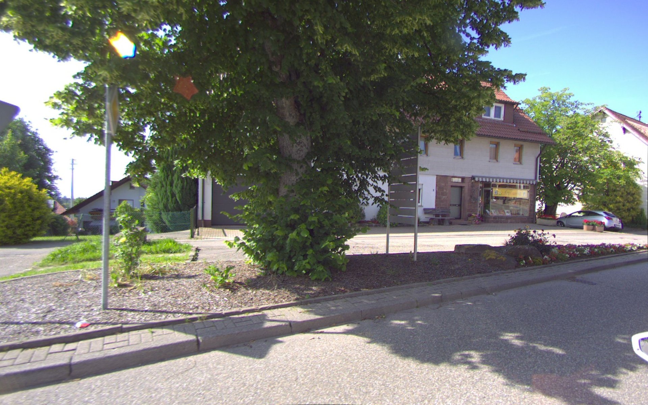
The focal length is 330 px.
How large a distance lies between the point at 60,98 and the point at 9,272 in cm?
529

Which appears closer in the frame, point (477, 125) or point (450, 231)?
point (477, 125)

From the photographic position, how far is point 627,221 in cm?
2853

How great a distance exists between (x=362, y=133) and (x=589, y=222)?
1992 cm

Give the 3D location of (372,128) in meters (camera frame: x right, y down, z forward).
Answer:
(0.86, -1.39, 6.26)

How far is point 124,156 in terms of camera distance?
5.28 meters

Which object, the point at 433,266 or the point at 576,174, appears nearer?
the point at 433,266

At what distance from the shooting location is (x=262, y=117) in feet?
16.3

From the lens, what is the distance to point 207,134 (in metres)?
5.43

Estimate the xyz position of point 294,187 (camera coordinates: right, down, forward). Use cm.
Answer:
(-57, -29, 591)

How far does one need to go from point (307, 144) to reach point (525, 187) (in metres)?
22.1

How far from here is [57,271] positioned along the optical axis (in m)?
6.61

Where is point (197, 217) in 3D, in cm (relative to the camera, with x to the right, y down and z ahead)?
(-607, 58, 1569)

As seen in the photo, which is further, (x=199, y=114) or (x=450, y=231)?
(x=450, y=231)

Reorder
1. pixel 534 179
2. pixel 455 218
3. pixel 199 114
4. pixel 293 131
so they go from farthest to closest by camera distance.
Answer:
1. pixel 534 179
2. pixel 455 218
3. pixel 199 114
4. pixel 293 131

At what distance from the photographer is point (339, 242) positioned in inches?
219

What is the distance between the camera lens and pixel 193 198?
626 inches

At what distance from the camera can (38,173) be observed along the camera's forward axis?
3263cm

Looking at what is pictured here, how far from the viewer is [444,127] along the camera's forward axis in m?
6.49

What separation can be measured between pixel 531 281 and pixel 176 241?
970cm

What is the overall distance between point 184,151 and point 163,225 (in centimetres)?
1190

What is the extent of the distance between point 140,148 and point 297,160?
2.67 m

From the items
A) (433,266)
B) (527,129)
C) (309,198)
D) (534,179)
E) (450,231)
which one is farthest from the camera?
(534,179)
